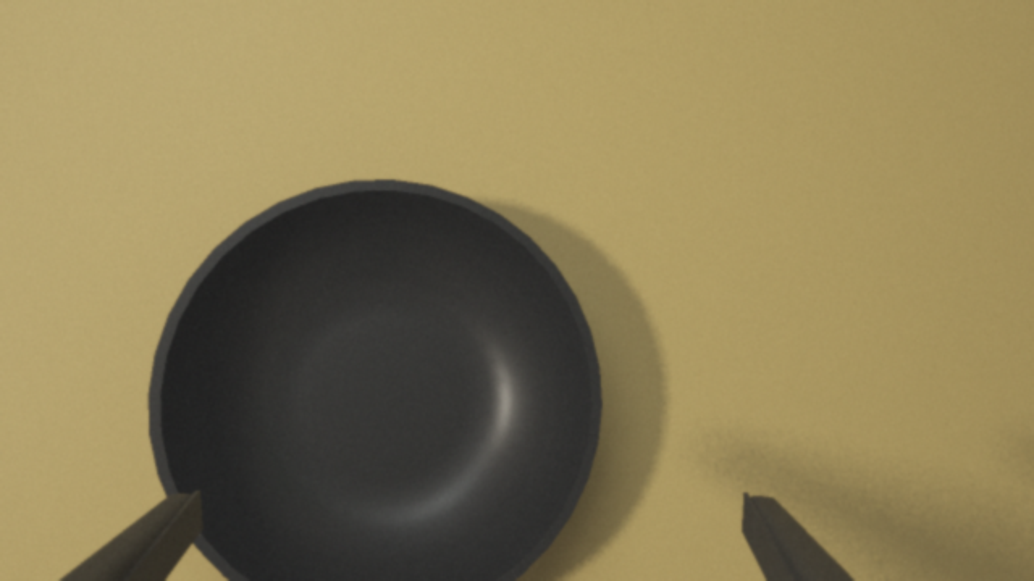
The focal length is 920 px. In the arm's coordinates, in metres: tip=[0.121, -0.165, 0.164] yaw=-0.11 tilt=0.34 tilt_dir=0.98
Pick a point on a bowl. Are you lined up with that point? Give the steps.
Bowl: pixel (377, 391)
Where the gripper would land: (420, 440)
Gap right in the picture ≈ -0.013 m
Gap up in the picture ≈ 0.015 m
Picture right, in the arm's axes = (cos(yaw), sin(yaw)) = (cos(-0.11), sin(-0.11)) = (0.994, -0.110)
Picture up, in the arm's axes = (-sin(yaw), cos(yaw)) = (0.110, 0.994)
Move = gap right × picture right + gap up × picture up = -0.013 × (0.994, -0.110) + 0.015 × (0.110, 0.994) = (-0.011, 0.016) m
New position = tip + move = (0.121, -0.165) + (-0.011, 0.016) = (0.110, -0.149) m
Length of the move = √((-0.011)² + 0.016²) = 0.019 m
Lined up (within 0.02 m)? 0.019 < 0.02, so yes
